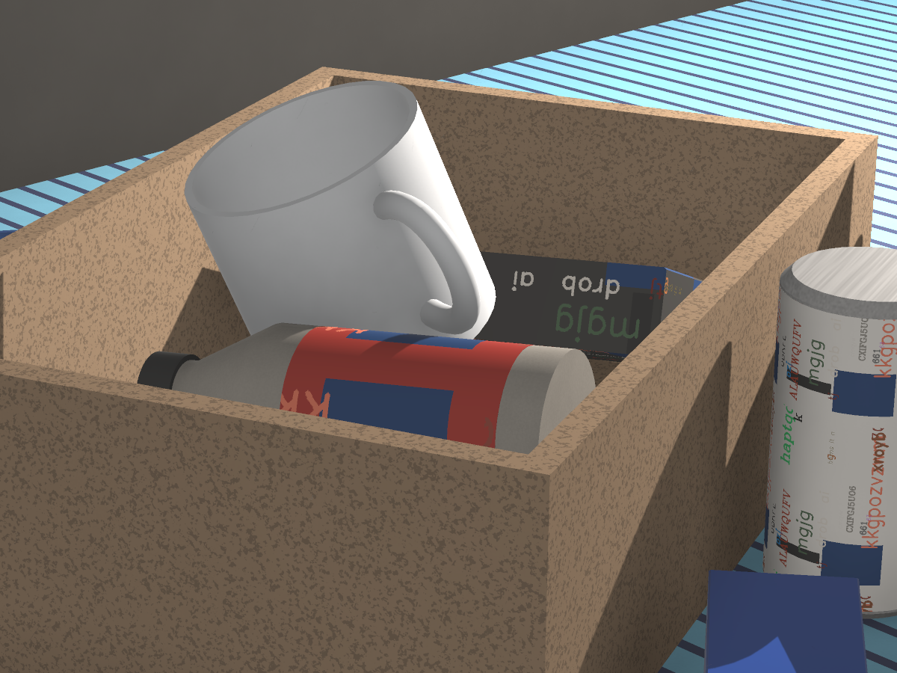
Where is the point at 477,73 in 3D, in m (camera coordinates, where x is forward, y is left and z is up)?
(1.598, -0.018, 0.167)

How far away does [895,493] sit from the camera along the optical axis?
88.5cm

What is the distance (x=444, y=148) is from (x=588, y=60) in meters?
0.519

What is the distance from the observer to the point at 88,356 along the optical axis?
3.190ft

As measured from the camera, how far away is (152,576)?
802 mm

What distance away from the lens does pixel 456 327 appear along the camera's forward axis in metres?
0.878

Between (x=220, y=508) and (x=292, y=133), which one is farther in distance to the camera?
(x=292, y=133)

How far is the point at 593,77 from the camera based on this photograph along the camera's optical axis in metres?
1.592

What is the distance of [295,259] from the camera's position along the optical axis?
34.54 inches

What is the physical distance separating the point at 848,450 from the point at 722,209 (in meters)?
0.226

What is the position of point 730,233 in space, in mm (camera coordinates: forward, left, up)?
(1086, -122, 44)

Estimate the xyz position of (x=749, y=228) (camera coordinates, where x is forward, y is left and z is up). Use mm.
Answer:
(1081, -130, 47)

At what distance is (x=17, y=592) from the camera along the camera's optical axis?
82.7 centimetres

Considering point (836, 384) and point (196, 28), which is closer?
point (836, 384)

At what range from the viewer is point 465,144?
1.123 m

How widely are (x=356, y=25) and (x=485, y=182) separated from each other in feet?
1.372

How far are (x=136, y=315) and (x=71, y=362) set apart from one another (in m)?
0.050

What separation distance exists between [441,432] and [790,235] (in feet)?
0.627

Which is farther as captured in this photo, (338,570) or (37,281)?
(37,281)

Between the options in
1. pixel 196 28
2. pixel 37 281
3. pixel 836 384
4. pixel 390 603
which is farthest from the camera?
pixel 196 28

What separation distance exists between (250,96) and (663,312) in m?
0.544

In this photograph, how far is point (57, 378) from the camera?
2.613ft

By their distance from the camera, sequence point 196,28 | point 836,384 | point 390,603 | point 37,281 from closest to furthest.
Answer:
point 390,603
point 836,384
point 37,281
point 196,28
